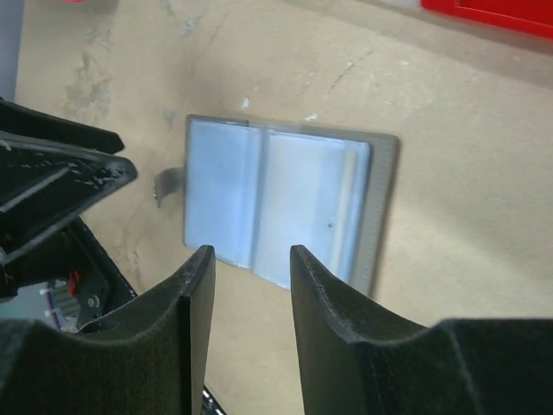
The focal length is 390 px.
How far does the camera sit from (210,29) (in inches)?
10.89

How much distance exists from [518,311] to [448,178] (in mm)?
67

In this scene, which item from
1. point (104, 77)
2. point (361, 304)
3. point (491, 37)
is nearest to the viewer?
point (361, 304)

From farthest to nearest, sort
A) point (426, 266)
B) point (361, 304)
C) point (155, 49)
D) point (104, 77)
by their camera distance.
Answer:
point (104, 77) > point (155, 49) > point (426, 266) > point (361, 304)

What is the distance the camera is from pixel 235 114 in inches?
10.66

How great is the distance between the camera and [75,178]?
0.652 feet

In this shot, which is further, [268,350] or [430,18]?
[268,350]

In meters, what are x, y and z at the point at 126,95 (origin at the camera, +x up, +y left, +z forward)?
(0.104, 0.139, 0.352)

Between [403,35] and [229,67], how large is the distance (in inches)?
4.78

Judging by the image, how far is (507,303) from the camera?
179mm

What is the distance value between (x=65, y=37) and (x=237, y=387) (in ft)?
1.32

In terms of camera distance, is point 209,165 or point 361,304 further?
point 209,165

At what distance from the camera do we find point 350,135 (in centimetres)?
21.7

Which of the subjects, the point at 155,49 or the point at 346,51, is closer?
the point at 346,51

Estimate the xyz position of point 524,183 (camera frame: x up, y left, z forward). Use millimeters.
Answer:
(10, -106, 170)

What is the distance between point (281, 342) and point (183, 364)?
198 mm

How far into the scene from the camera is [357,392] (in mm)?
56

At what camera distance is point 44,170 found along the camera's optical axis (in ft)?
0.62

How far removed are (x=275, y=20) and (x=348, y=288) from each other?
0.20m

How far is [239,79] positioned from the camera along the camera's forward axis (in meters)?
0.27

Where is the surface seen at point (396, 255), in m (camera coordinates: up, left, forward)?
(-0.026, -0.063, 0.209)

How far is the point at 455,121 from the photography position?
0.605ft

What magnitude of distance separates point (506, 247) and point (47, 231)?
22.3cm
